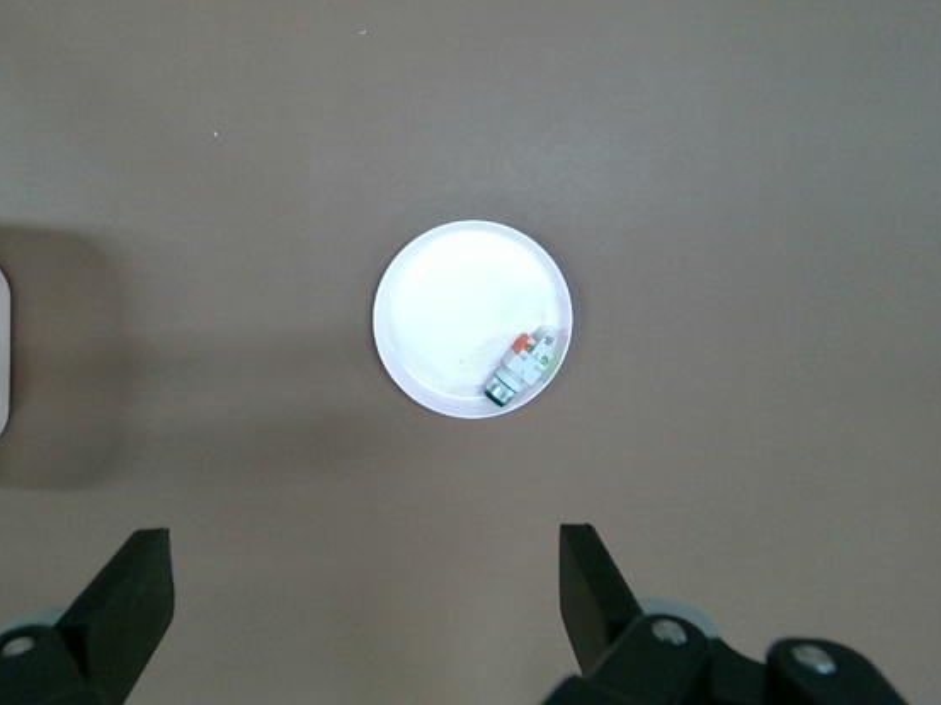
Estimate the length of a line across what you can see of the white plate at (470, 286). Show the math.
True span ≈ 18.2 cm
Edge pixels: (404, 388), (541, 251)
Span in the image = sqrt((541 - 404)^2 + (388 - 251)^2) = 194 px
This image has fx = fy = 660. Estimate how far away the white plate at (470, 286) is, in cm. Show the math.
Distance from the camera = focal length * true span / span in the image = 660 * 18.2 / 194 = 61.9 cm
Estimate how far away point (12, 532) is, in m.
0.661
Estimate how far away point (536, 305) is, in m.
0.624
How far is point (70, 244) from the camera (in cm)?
63.3
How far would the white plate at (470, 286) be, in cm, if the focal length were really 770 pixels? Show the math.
Distance from the camera = focal length * true span / span in the image = 770 * 18.2 / 194 = 72.2 cm
